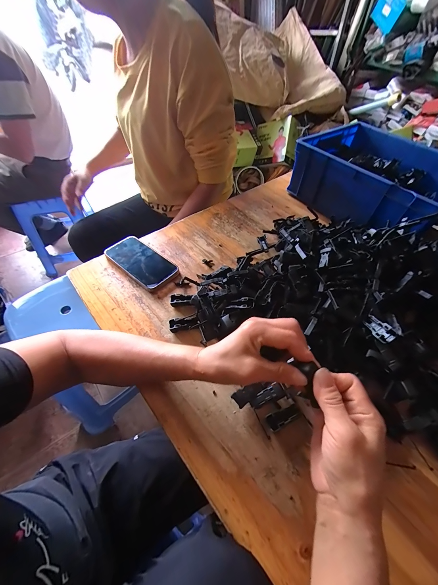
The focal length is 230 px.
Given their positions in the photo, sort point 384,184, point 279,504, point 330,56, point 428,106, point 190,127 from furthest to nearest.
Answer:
point 330,56
point 428,106
point 190,127
point 384,184
point 279,504

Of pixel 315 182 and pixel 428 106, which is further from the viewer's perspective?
pixel 428 106

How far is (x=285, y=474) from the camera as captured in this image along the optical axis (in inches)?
10.64

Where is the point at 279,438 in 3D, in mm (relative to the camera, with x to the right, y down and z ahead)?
(76, 183, 292)

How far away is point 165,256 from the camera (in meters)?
0.472

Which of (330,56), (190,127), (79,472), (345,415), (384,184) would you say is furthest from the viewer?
(330,56)

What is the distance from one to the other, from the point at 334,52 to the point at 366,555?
2223 millimetres

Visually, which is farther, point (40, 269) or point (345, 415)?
point (40, 269)

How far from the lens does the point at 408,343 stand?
1.035 feet

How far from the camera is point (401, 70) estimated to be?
1288 millimetres

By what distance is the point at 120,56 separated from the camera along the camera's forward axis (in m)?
0.604

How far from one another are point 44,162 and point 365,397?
1320 mm

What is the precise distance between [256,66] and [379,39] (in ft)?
2.314

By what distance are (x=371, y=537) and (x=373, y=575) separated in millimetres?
22

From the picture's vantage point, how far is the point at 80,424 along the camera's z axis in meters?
0.911

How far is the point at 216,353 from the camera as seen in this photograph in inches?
9.77

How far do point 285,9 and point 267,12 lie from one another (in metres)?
0.115

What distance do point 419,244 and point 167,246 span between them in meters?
0.441

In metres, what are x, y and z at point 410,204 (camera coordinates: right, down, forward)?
(0.353, -0.162, 0.431)

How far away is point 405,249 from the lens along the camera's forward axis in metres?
0.372

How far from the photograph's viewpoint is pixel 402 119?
1.385 m

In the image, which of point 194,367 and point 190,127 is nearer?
point 194,367

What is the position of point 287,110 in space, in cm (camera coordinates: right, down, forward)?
(38.0, -101.5, 130.4)
